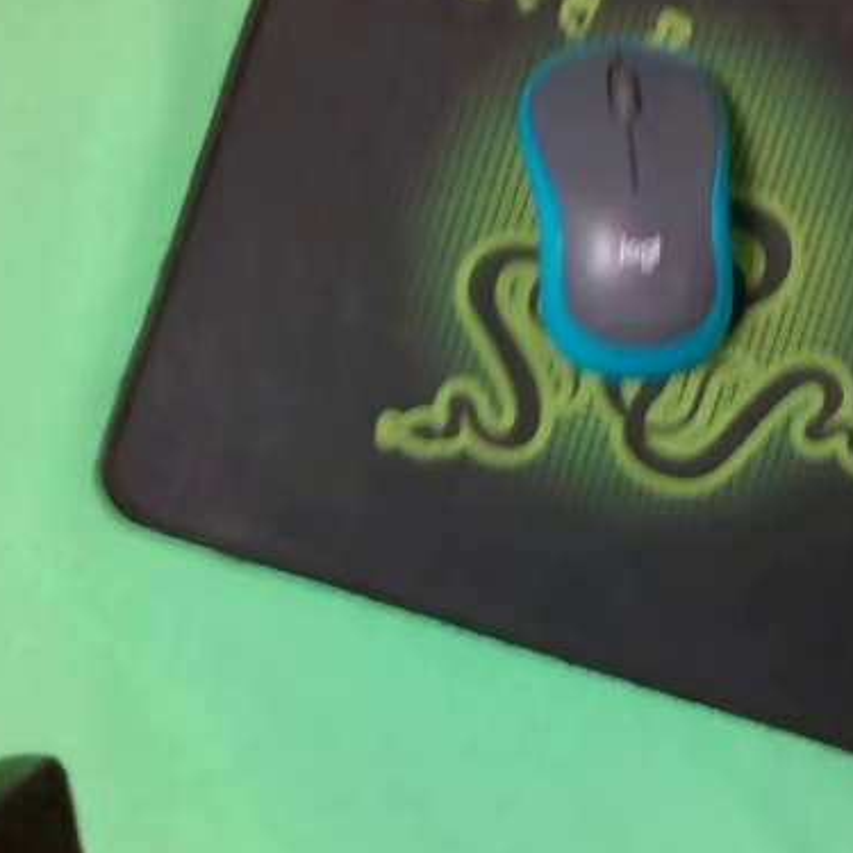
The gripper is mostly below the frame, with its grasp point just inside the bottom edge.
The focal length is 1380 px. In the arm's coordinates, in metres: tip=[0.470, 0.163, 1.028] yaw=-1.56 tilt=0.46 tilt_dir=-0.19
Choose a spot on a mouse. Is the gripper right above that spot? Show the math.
Mouse: pixel (619, 121)
Going straight down, the gripper lands at: (514, 648)
Offset right in the picture ≈ 0.029 m
Offset up in the picture ≈ 0.147 m
Picture right, in the arm's axes = (cos(yaw), sin(yaw)) = (cos(-1.56), sin(-1.56)) = (0.011, -1.000)
Picture up, in the arm's axes = (-sin(yaw), cos(yaw)) = (1.000, 0.011)
Move = offset right × picture right + offset up × picture up = 0.029 × (0.011, -1.000) + 0.147 × (1.000, 0.011) = (0.147, -0.027) m
Goal = tip + move = (0.470, 0.163) + (0.147, -0.027) = (0.617, 0.136) m
Length of the move = √(0.147² + (-0.027)²) = 0.149 m
Lined up (within 0.02 m)? 0.149 ≥ 0.02, so no
